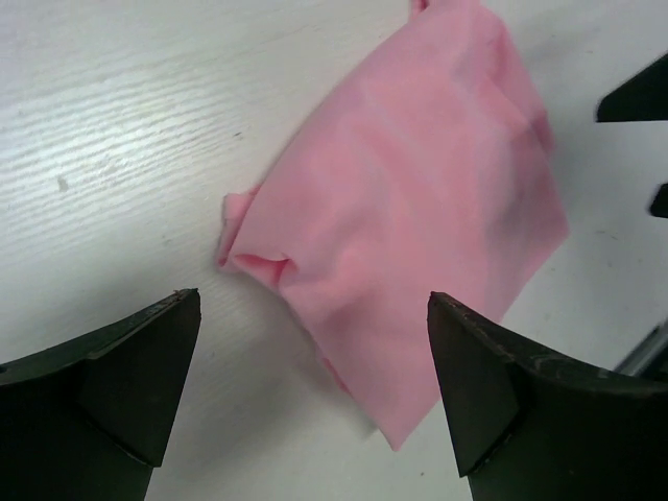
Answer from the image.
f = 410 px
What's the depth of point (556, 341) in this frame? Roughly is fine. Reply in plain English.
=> About 368 millimetres from the camera.
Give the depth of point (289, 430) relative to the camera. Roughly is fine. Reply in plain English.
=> Around 255 millimetres.
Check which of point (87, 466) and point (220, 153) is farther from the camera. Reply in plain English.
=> Point (220, 153) is deeper.
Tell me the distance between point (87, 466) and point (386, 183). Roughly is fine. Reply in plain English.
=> It comes to 192 millimetres.
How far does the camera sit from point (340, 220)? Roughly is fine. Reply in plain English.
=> Looks like 212 millimetres.
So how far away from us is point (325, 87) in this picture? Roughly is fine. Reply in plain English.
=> Somewhere near 249 millimetres.
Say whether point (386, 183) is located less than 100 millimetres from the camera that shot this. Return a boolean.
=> False
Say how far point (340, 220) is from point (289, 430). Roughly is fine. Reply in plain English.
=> I'd say 138 millimetres.
